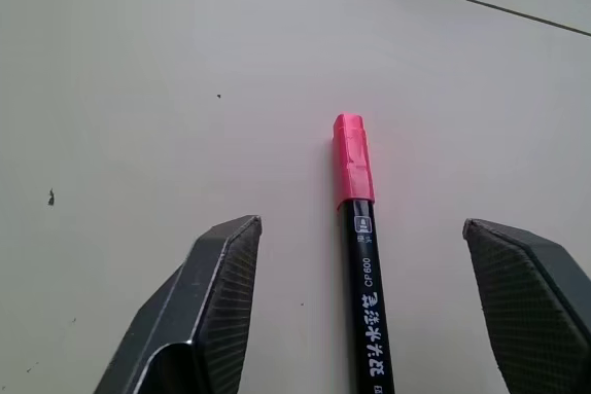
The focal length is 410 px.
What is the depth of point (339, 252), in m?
0.136
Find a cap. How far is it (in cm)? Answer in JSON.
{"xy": [350, 158], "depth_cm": 14.2}
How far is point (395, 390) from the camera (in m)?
0.117
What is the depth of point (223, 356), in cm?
6.7
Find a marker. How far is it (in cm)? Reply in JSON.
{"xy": [369, 302], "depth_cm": 11.9}
